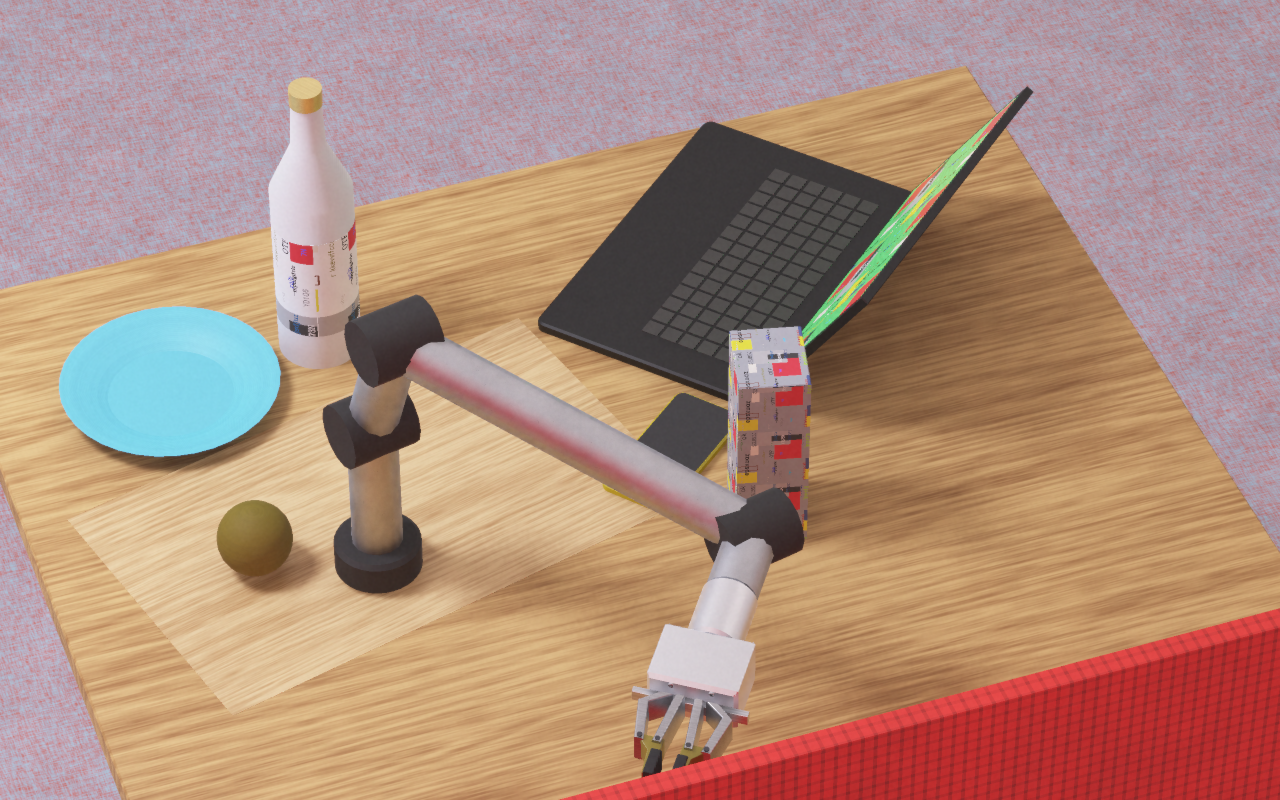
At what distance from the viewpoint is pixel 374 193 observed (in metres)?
6.06

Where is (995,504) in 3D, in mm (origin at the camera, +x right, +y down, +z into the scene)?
(316, 93, 4416)

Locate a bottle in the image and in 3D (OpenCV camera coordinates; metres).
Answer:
(313, 239), at (-0.292, -0.144, 4.441)

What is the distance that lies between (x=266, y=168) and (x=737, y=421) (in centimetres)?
191.1

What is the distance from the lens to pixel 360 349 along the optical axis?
13.473ft

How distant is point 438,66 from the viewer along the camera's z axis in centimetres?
623.7

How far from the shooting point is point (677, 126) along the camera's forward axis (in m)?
6.15

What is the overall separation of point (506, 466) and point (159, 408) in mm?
324

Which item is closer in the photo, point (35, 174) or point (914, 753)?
point (914, 753)

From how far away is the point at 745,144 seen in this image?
15.625ft

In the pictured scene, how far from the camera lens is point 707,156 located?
15.582 feet

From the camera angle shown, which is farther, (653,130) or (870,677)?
(653,130)

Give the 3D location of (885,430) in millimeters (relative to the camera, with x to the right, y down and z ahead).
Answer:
(222, 28, 4487)

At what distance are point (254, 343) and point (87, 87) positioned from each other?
1727 millimetres

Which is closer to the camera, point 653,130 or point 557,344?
point 557,344

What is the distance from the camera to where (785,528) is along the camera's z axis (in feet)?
13.53

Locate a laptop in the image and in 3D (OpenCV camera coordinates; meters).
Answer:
[748,252], at (0.102, -0.138, 4.646)

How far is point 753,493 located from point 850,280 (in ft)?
0.96

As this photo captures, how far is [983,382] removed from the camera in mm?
4533
